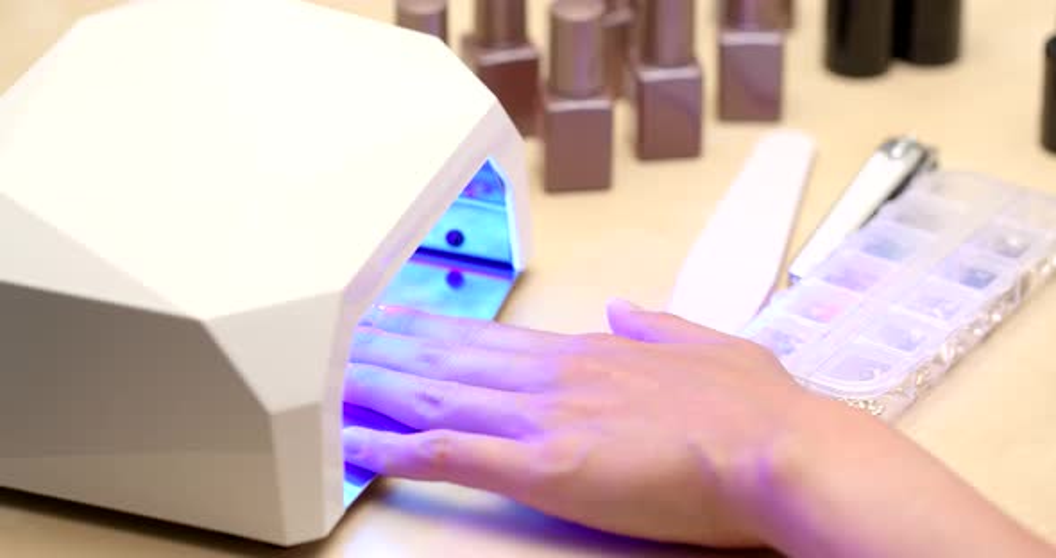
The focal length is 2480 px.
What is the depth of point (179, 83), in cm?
89.7
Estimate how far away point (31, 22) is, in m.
1.171
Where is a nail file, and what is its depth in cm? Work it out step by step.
Location: (745, 236)
Edges: (700, 324), (799, 133)
Size in the image = √((799 − 700)² + (324 − 133)²) = 215 px
Real size ≈ 8.5 cm
Depth = focal length × real size ÷ size in the image = 2480 × 8.5 ÷ 215 = 98.0 cm
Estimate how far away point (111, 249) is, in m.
0.818
